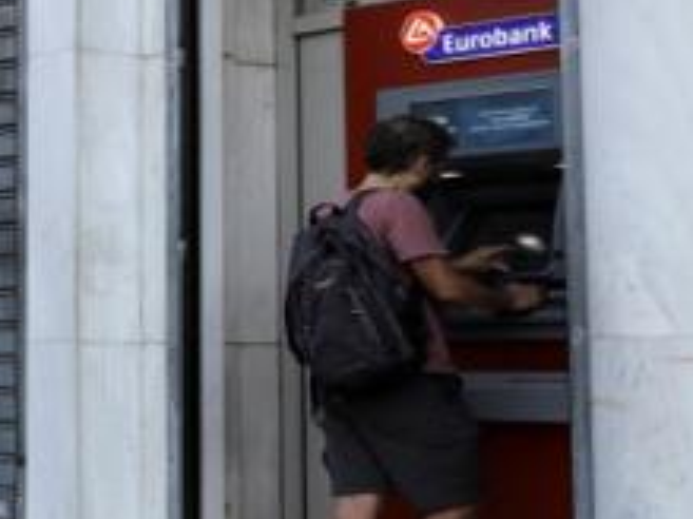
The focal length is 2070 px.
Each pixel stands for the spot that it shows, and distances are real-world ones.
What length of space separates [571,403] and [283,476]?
1.63 metres

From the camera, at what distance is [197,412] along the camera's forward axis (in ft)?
22.5

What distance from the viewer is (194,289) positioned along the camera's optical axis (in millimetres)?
6876

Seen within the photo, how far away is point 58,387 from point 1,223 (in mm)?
717

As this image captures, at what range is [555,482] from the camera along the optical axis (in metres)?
6.26

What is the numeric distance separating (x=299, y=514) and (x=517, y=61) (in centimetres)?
174

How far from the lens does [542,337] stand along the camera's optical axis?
6.26 meters

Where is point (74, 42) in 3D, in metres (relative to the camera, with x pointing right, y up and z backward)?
(-0.90, 0.72, -6.83)

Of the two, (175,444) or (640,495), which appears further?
(175,444)

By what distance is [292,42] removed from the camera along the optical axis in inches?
281

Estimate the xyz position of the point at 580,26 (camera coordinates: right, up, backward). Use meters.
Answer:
(0.61, 0.61, -5.52)

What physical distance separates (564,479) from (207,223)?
1496 millimetres

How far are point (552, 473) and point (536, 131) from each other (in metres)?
1.01

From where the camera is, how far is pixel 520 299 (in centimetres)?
602

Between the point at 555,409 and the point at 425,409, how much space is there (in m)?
0.41

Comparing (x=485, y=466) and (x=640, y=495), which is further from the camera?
(x=485, y=466)

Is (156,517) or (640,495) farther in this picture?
(156,517)

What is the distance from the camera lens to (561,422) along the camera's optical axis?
20.3 feet

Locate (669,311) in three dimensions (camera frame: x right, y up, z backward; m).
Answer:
(0.79, -0.13, -5.25)

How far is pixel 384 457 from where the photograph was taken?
19.9 ft

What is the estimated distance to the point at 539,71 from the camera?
6330mm
